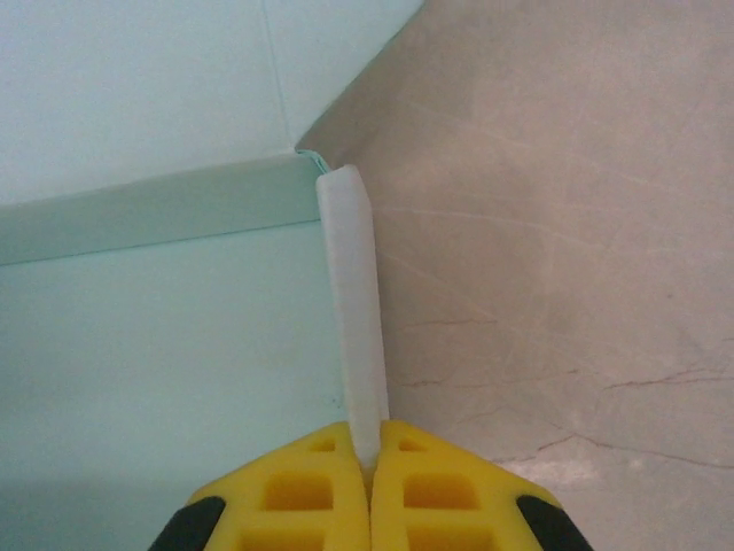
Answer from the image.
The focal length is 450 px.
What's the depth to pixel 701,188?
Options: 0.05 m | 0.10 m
0.10 m

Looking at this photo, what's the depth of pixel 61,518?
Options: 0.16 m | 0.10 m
0.16 m

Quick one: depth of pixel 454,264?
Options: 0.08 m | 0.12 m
0.12 m

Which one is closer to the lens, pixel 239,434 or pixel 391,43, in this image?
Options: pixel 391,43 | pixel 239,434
pixel 391,43

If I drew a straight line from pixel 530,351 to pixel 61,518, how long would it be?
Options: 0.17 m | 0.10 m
0.17 m

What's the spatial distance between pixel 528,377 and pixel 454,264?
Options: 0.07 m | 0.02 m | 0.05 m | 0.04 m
0.04 m

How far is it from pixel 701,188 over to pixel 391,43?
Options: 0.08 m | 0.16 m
0.08 m

